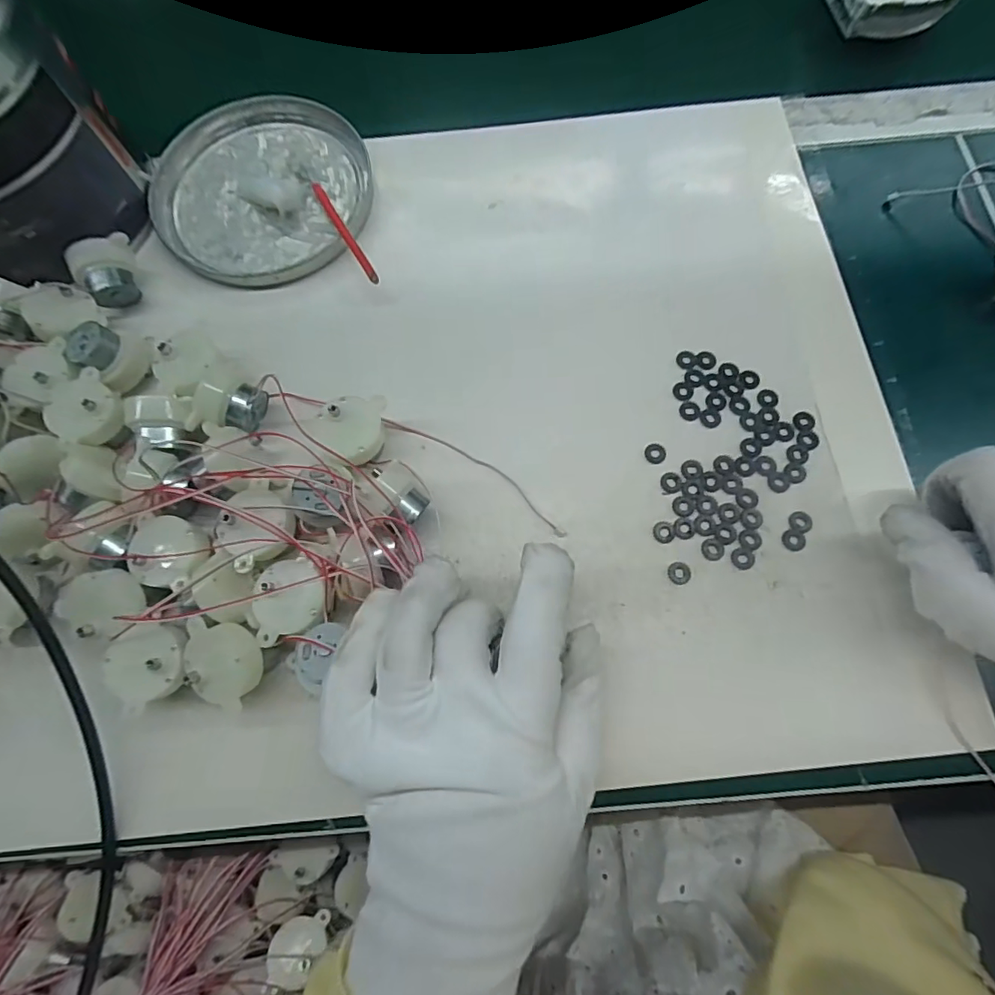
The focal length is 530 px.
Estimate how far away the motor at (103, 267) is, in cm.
29.5
